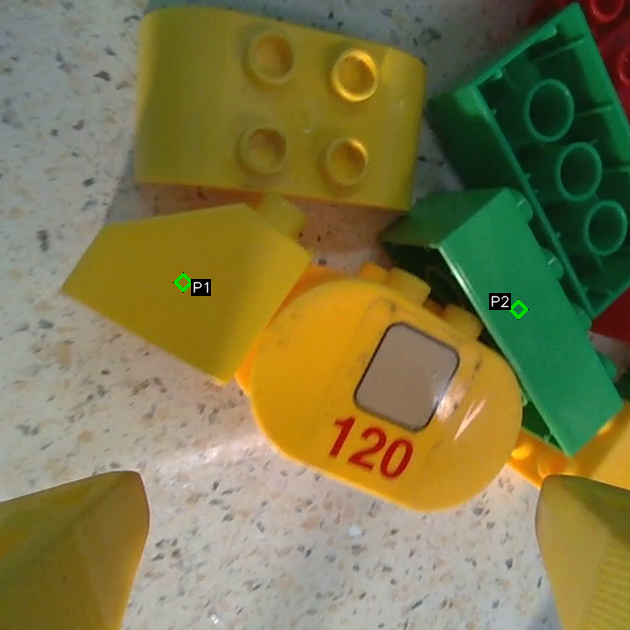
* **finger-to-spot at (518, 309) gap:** 53mm
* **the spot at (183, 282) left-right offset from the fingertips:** left: 27mm
